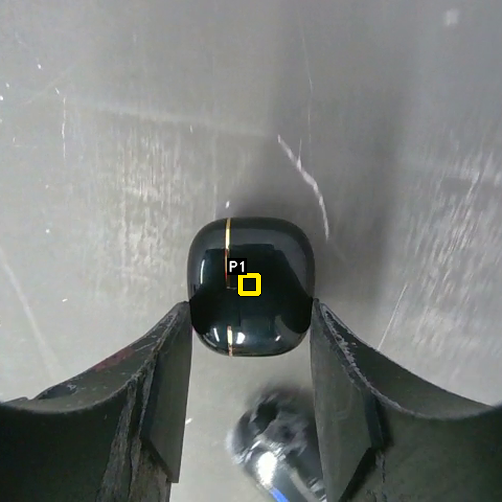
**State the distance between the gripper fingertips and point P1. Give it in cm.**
1.2

